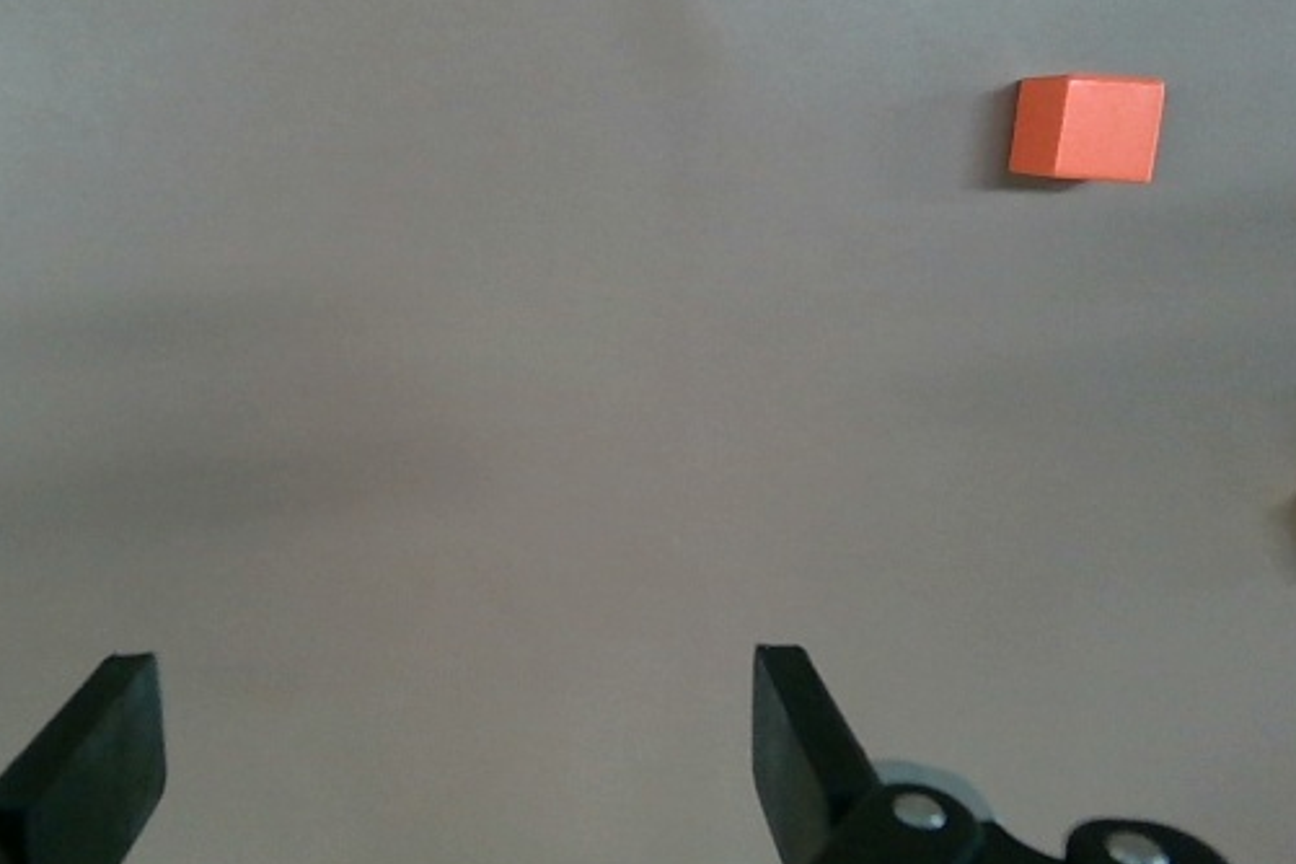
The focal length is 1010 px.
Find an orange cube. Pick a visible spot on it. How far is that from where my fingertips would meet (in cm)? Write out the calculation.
Where the fingertips would meet: pixel (462, 667), depth: about 16.4 cm
Orange cube: pixel (1090, 128), depth: about 47.5 cm
Ahead = object depth - fingertip depth = 47.5 - 16.4 = 31.1 cm
Right of the fingertips: about 28.0 cm
Down from the fingertips: about -13.9 cm
Straight-line distance = sqrt(ahead^2 + right^2 + down^2) = sqrt(31.1^2 + 28.0^2 + (-13.9)^2) = 44.1 cm
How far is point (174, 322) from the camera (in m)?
0.54
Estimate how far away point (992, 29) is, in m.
0.51
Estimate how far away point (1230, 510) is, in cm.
56.1
